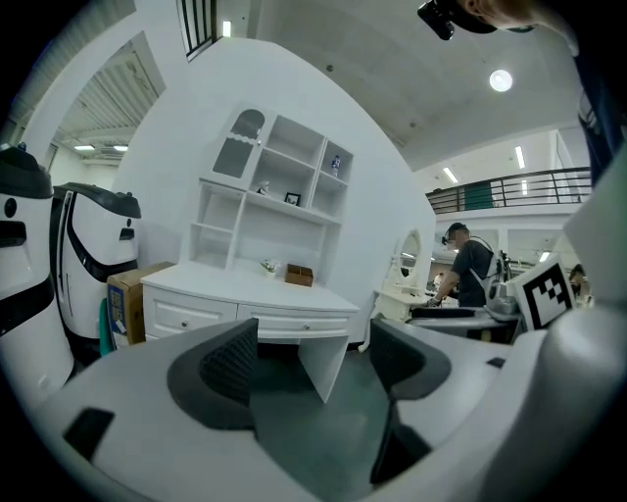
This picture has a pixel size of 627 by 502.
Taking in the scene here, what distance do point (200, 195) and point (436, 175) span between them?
5815mm

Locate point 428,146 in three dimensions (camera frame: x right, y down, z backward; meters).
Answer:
(3.514, -3.210, -3.343)

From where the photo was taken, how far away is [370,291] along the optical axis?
1548 millimetres

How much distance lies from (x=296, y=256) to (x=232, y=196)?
0.651 m

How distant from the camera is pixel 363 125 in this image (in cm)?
139.7

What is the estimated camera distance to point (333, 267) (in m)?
1.095

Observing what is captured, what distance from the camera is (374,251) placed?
4.990 ft

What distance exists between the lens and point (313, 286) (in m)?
1.055

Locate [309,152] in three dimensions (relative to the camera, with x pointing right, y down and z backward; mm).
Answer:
(-52, -860, -1162)

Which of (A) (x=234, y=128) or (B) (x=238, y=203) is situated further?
(B) (x=238, y=203)

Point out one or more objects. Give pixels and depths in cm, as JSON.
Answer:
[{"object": "shelves", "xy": [286, 159], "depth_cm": 90.5}]

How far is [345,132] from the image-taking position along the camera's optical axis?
1.291m

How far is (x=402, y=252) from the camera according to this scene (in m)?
1.684

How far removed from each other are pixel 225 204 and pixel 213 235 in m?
0.257

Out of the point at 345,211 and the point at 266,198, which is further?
the point at 345,211

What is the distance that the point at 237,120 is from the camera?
0.708 meters

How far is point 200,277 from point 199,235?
44.4cm

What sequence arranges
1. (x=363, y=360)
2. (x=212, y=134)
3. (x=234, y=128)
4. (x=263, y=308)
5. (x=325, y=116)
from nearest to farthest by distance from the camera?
(x=263, y=308)
(x=234, y=128)
(x=212, y=134)
(x=325, y=116)
(x=363, y=360)
